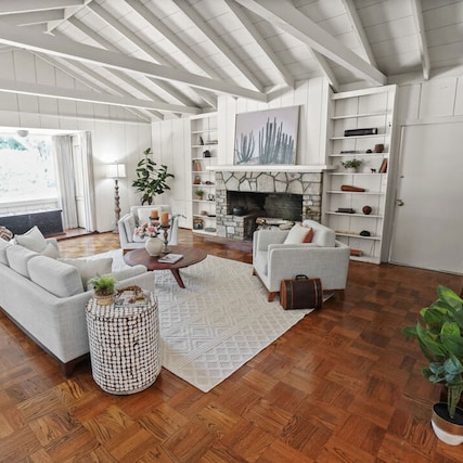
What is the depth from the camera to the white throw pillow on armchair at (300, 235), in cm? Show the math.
Edges: (286, 236), (313, 236)
Actual size parallel to the image plane ≈ 32.3 cm
Apparent size = 313 − 286 = 27 px
Focal length ≈ 330 px
Depth = focal length × actual size / apparent size = 330 × 32.3 / 27 = 394.8 cm
